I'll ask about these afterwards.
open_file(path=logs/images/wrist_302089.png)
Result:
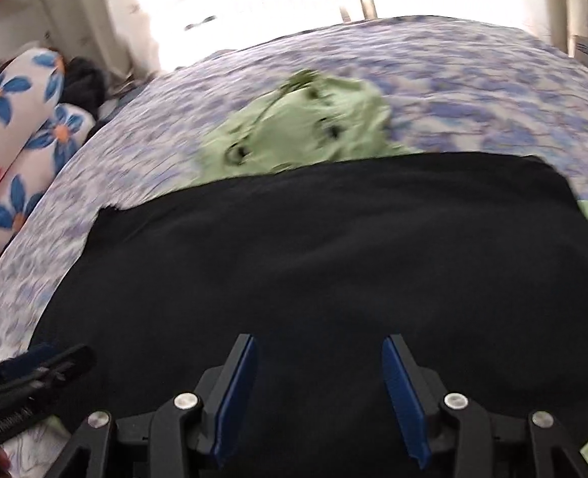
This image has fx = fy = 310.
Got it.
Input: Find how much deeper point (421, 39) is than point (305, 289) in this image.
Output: approx. 0.408 m
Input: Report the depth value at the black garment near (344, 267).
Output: approx. 0.204 m
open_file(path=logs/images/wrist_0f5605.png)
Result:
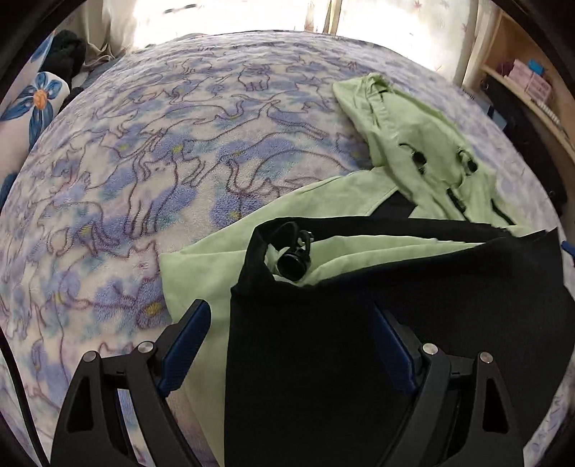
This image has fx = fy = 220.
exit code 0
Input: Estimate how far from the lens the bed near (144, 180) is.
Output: approx. 0.185 m
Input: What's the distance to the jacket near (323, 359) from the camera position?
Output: approx. 0.112 m
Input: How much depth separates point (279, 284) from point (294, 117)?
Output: approx. 0.124 m
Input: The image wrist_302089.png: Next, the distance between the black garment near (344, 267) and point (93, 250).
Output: approx. 0.326 m
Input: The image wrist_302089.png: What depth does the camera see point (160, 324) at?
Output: approx. 0.219 m
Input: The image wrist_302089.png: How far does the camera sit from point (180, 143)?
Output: approx. 0.517 m
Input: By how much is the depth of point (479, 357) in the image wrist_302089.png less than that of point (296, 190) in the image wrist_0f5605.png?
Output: 0.041 m
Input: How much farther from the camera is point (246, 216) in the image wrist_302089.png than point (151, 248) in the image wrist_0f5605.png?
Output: 0.114 m
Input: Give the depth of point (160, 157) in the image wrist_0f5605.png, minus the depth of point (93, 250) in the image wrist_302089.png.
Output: -0.141 m
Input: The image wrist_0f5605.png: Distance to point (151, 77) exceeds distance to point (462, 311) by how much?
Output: approx. 0.171 m
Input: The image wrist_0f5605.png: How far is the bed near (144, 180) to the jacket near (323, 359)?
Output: approx. 0.223 m
